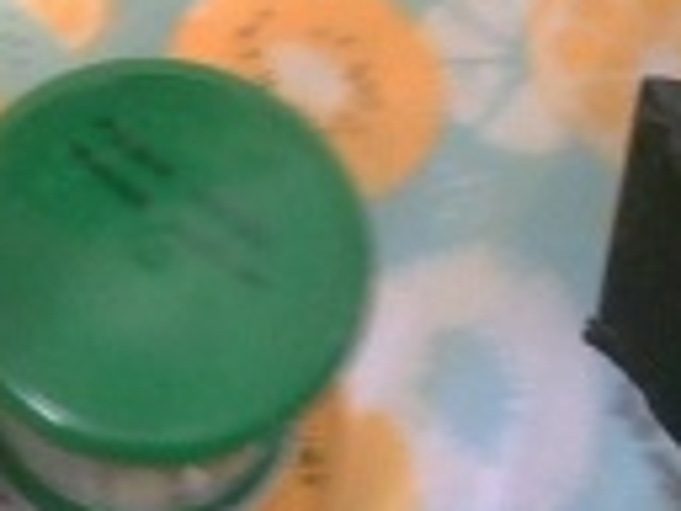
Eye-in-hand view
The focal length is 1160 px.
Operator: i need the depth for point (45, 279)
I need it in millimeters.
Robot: ~99 millimeters.
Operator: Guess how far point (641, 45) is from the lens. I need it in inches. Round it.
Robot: ~9 inches.
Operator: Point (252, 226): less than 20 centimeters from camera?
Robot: Yes.
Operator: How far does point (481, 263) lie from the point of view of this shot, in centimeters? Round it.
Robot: ~20 centimeters.
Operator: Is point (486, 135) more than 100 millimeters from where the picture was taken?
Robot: Yes.
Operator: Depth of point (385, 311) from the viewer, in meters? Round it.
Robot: ~0.19 meters.
